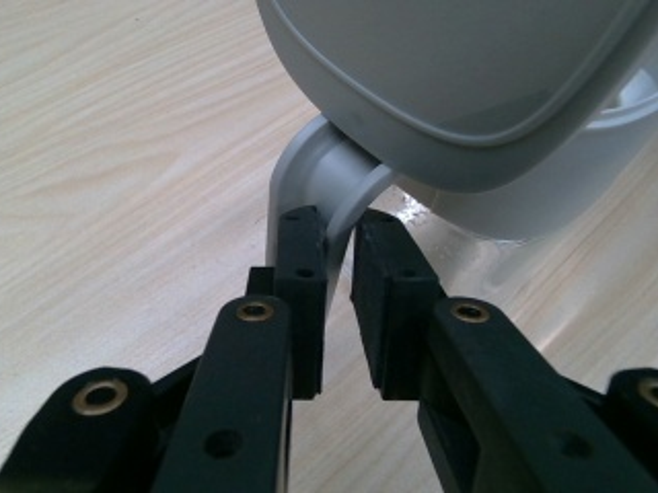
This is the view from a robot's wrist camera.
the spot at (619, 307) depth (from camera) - 7.2 inches.
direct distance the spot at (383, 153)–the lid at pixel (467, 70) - 0.9 inches.
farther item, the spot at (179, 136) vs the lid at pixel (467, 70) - The spot at (179, 136).
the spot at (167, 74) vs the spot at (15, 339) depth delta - 3.7 inches.
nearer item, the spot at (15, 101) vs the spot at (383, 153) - The spot at (383, 153).
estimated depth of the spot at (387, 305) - 3.1 inches.
